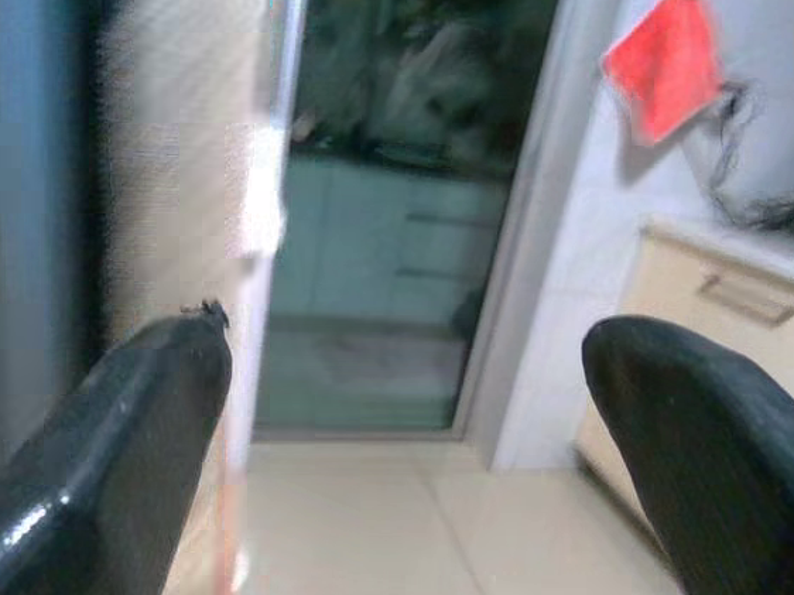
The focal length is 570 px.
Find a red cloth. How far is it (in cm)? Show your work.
Position in the image: (663, 68)
Endpoints: (637, 25), (701, 108)
Size in pixels = √((701 − 637)² + (108 − 25)²) = 105 px
Real size ≈ 19.1 cm
Depth = focal length × real size / size in pixels = 570 × 19.1 / 105 = 103.7 cm
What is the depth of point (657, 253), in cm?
113.9
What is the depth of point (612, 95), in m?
1.043
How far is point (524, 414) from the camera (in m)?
1.315
